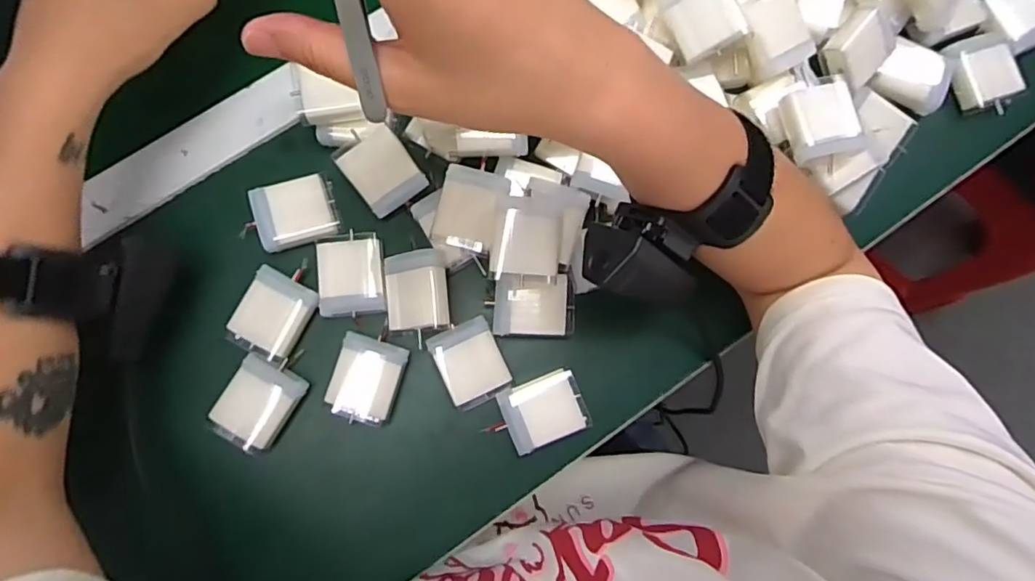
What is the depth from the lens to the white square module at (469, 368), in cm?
37.5
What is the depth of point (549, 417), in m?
0.36
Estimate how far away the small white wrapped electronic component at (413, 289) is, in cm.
37.2
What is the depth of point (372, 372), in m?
0.36
